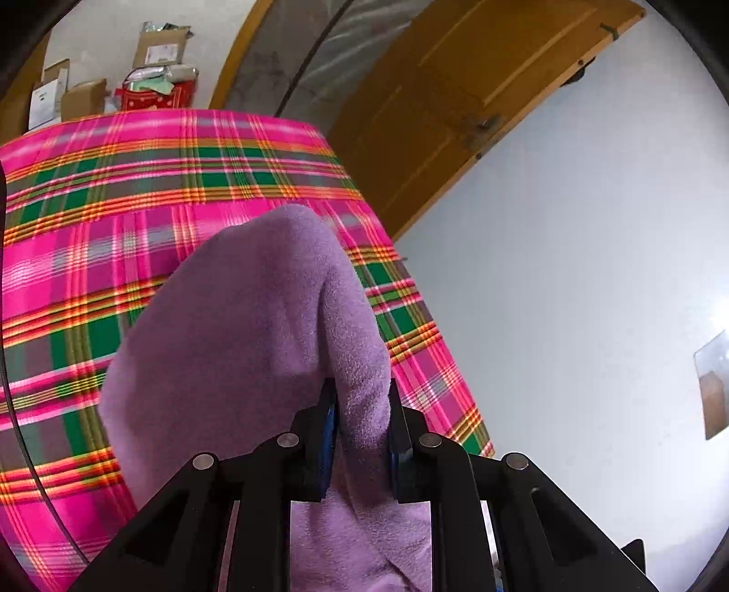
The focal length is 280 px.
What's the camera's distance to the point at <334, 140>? The range from the camera to the point at <334, 140> is 146.1cm.
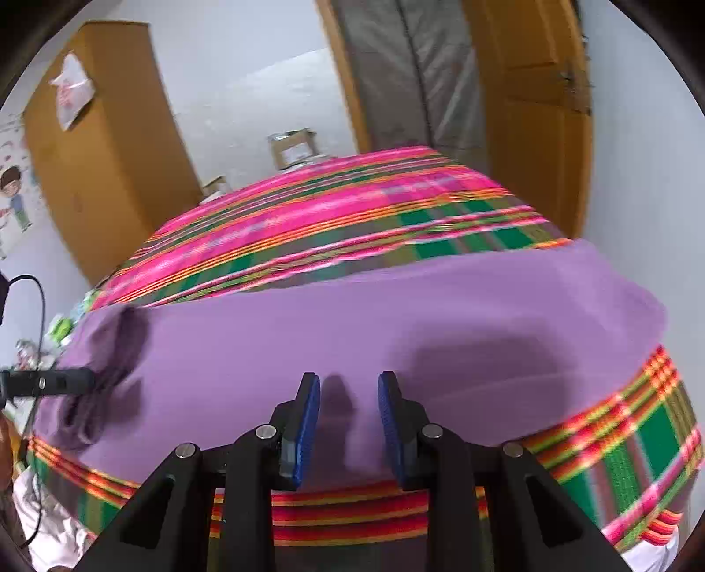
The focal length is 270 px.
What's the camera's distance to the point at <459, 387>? The range from the camera to the point at <459, 387> is 12.5cm.
